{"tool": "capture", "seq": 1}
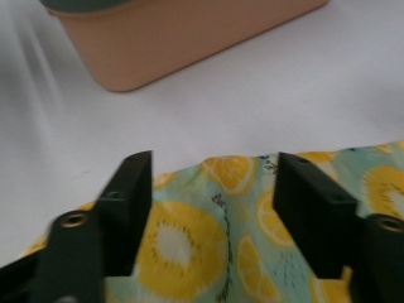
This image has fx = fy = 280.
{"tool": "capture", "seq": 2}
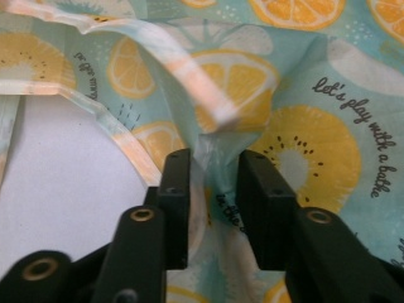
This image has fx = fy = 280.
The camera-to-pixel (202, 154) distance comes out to 0.100 m.
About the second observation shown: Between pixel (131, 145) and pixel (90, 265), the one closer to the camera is pixel (90, 265).
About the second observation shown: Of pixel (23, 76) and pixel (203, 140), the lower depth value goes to pixel (203, 140).
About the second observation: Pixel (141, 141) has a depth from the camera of 0.134 m.
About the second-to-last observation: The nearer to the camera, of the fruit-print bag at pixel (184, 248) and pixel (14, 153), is the fruit-print bag at pixel (184, 248).
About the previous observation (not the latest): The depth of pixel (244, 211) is 0.165 m.
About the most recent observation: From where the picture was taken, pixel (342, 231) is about 0.064 m away.
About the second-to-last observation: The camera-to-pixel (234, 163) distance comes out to 0.181 m.
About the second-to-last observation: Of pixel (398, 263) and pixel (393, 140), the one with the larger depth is pixel (393, 140).
